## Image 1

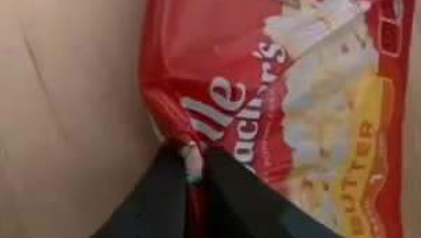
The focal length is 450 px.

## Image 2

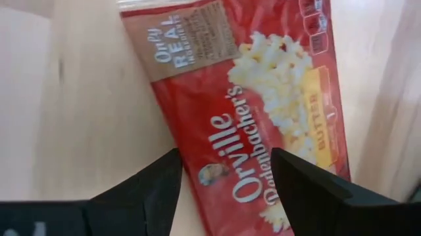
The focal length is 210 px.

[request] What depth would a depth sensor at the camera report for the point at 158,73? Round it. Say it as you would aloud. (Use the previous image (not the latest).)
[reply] Ten centimetres
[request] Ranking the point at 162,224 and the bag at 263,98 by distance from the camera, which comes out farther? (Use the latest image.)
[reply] The bag at 263,98
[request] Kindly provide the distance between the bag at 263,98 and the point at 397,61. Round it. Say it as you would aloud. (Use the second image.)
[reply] Thirteen centimetres
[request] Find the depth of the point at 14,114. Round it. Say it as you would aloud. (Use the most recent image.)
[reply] Nine centimetres
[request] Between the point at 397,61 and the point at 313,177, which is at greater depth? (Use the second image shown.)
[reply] The point at 397,61
